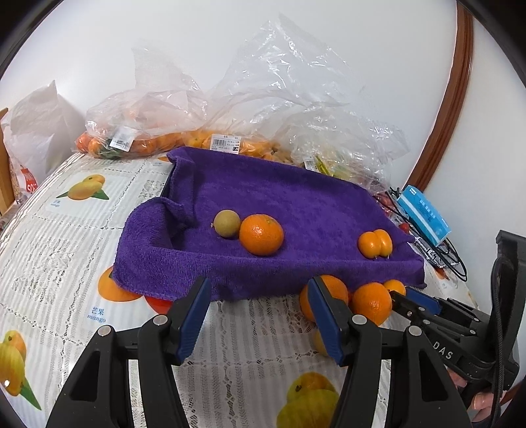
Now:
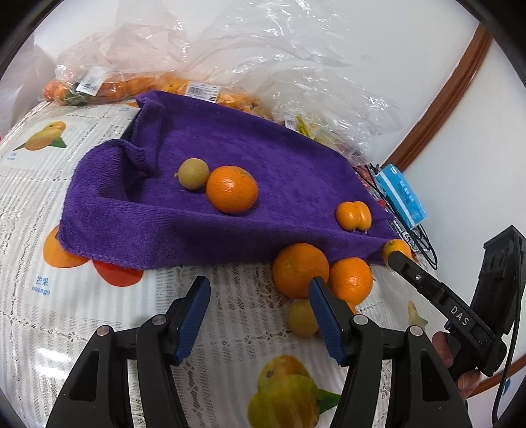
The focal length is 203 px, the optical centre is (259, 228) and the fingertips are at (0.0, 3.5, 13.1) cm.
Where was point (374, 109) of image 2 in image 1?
[379, 139]
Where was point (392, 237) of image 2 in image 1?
[413, 258]
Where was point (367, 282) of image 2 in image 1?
[385, 303]
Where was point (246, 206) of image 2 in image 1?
[273, 248]
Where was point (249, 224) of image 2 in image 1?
[277, 263]
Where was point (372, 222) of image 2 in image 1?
[393, 247]
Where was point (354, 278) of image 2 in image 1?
[373, 300]
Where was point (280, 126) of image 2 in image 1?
[300, 169]
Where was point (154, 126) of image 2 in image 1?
[187, 182]
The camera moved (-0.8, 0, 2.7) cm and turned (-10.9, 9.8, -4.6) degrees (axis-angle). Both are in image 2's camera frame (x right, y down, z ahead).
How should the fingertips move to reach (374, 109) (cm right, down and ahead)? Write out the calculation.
In image 1: (379, 139)
Lens distortion: too large to triangulate
Depth by eye ~ 19.2 cm
Right of the camera ~ 14.4 cm
Down from the camera ~ -15.1 cm
Offset = (right, down, depth) - fingertips = (14.4, -15.1, 19.2) - (0.0, 3.5, 13.1) = (14.4, -18.6, 6.1) cm
Between the fingers? no
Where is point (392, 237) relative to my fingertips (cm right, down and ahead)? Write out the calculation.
In image 1: (413, 258)
Lens distortion: too large to triangulate
Depth by eye ~ 23.6 cm
Right of the camera ~ 18.4 cm
Down from the camera ~ 1.2 cm
Offset = (right, down, depth) - fingertips = (18.4, 1.2, 23.6) - (0.0, 3.5, 13.1) = (18.4, -2.3, 10.5) cm
Between the fingers? no
